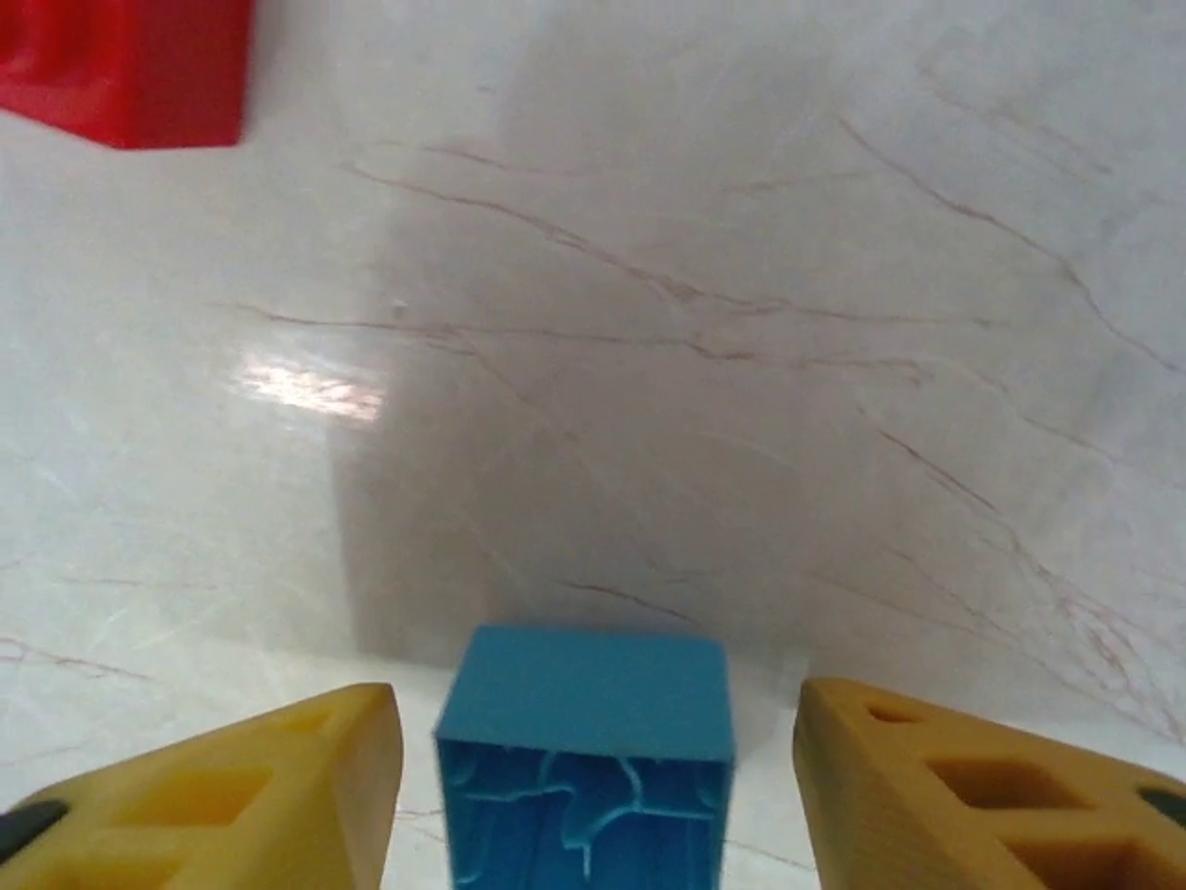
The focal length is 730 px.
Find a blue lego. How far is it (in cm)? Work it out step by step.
Pixel: (586, 751)
Endpoints: (440, 758), (734, 758)
Apparent span = 734 − 440 = 294 px
Actual span ≈ 3.2 cm
Depth = focal length × actual span ÷ apparent span = 730 × 3.2 ÷ 294 = 7.9 cm
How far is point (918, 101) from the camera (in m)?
0.07
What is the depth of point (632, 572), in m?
0.09
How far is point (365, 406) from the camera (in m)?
0.09
